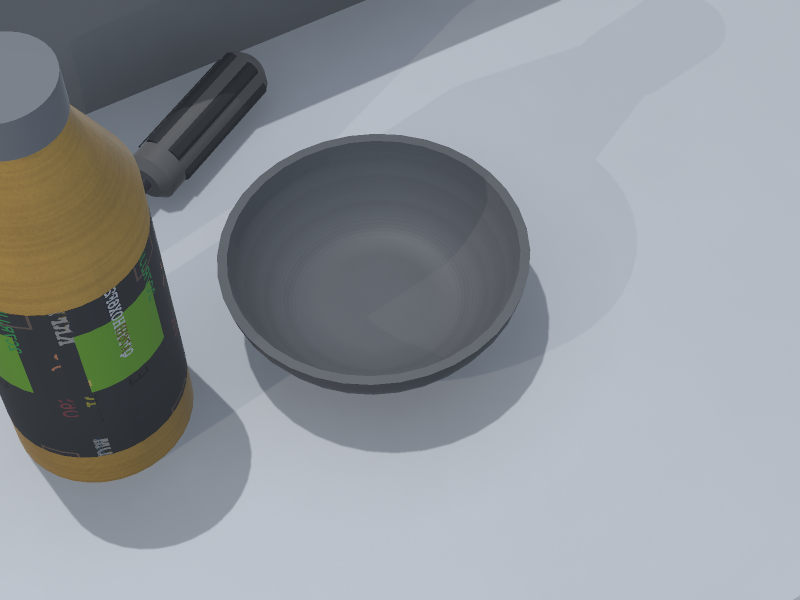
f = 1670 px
The bowl at <373, 263> — depth? (in mm) Digits only.
537
What depth does the camera see the screwdriver at <199, 123> at? (in mm) Digits only.
555
Which would the camera see as farther away: the spot at pixel <54, 1> or the spot at pixel <96, 259>?
spot at pixel <54, 1>
So how far away from us is the spot at pixel <630, 293> in this picture? (in mm) Digits only.
532
Which is at a greater distance from the camera, the spot at pixel <81, 227> or the spot at pixel <211, 56>?
spot at pixel <211, 56>
Tell me if the spot at pixel <146, 456> is nearer to the camera than 740 millimeters. Return a boolean.
True
From this vantage point, how far off is the spot at pixel <754, 133>? (in mm) Digits only.
569
